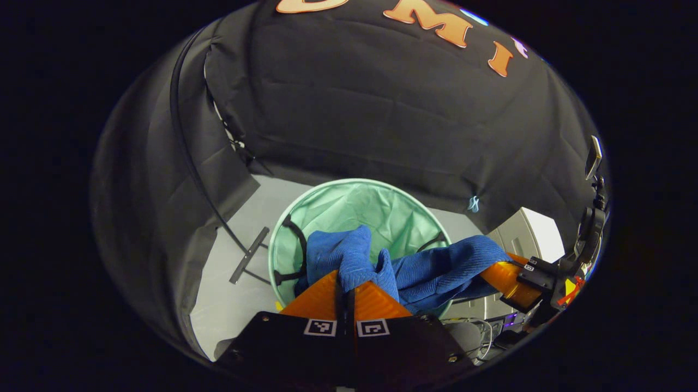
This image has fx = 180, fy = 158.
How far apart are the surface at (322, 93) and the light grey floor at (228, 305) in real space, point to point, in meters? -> About 1.030 meters.
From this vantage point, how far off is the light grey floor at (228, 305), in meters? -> About 0.455 meters.
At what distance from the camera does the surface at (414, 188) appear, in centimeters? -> About 99.8 centimeters.
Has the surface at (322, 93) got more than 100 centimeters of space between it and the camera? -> No.
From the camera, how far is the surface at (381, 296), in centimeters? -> About 9.6 centimeters.
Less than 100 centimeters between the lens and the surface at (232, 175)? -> Yes.
